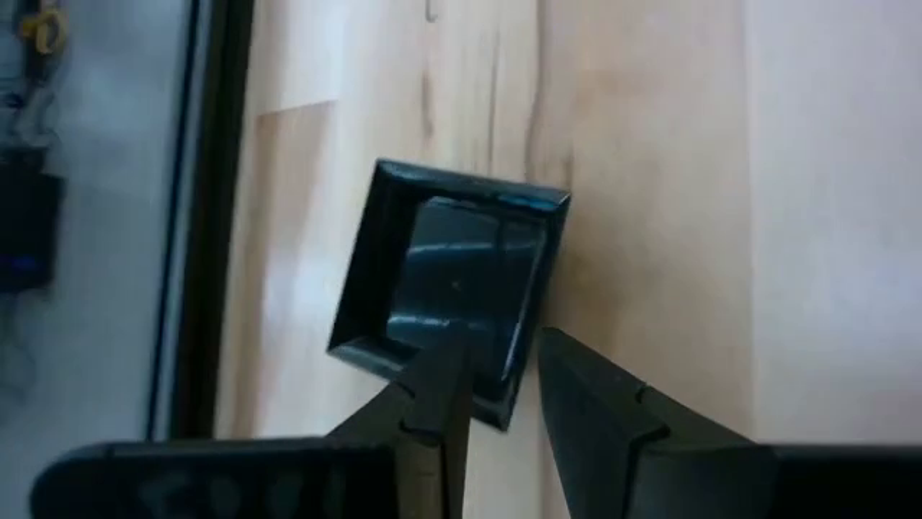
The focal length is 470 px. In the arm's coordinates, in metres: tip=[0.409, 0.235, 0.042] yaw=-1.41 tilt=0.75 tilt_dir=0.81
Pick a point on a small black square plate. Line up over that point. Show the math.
Small black square plate: at (458, 231)
Going straight down, the gripper lands at: (526, 346)
Offset right in the image ≈ -0.021 m
Offset up in the image ≈ 0.034 m
Image right, in the arm's axes = (cos(yaw), sin(yaw)) = (cos(-1.41), sin(-1.41)) = (0.160, -0.987)
Image up, in the arm's axes = (-sin(yaw), cos(yaw)) = (0.987, 0.160)
Move = offset right * image right + offset up * image up = -0.021 * (0.160, -0.987) + 0.034 * (0.987, 0.160) = (0.030, 0.026) m
Goal = tip + move = (0.409, 0.235) + (0.030, 0.026) = (0.439, 0.261) m
Distance to move = sqrt(0.030^2 + 0.026^2) = 0.040 m
Lined up already (within 0.02 m)? 0.040 >= 0.02, so no
